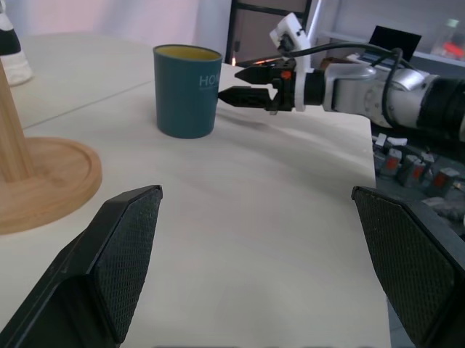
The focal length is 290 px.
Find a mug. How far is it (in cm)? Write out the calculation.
Pixel: (186, 90)
Edges: (155, 91), (218, 91)
Span in the image = 218 − 155 = 63 px
Actual span ≈ 7.3 cm
Distance from the camera = focal length × actual span / span in the image = 290 × 7.3 / 63 = 33.6 cm
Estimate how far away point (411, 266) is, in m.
0.070
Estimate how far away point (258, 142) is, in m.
0.383
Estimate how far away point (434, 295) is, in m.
0.063
